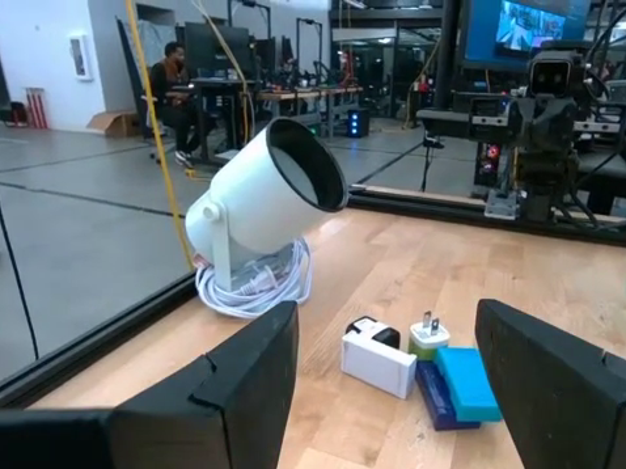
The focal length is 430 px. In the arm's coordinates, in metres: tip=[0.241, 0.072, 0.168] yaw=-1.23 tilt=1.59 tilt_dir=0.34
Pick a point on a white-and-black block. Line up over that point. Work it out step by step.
White-and-black block: pixel (380, 354)
Where the gripper would land: below the image
Gap right in the image ≈ 0.020 m
Gap up in the image ≈ 0.191 m
Image right, in the arm's axes = (cos(yaw), sin(yaw)) = (cos(-1.23), sin(-1.23)) = (0.334, -0.942)
Image up, in the arm's axes = (-sin(yaw), cos(yaw)) = (0.942, 0.334)
Move = gap right · image right + gap up · image up = 0.020 · (0.334, -0.942) + 0.191 · (0.942, 0.334) = (0.187, 0.045) m
New position = tip + move = (0.241, 0.072) + (0.187, 0.045) = (0.428, 0.117) m
Length of the move = √(0.187² + 0.045²) = 0.192 m
Lined up before moving (within 0.02 m)? 0.192 ≥ 0.02, so no
